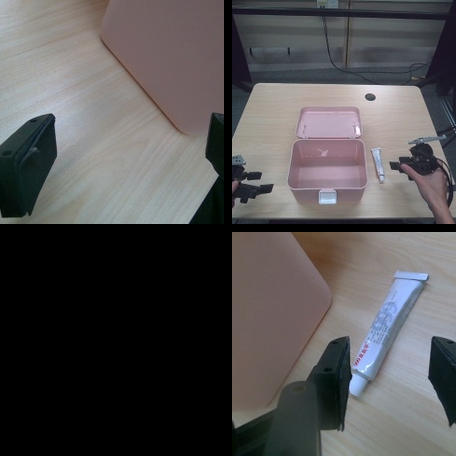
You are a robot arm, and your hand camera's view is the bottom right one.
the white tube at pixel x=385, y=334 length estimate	12.6 centimetres
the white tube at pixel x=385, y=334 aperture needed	2.4 centimetres
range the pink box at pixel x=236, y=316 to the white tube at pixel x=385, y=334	11.0 centimetres
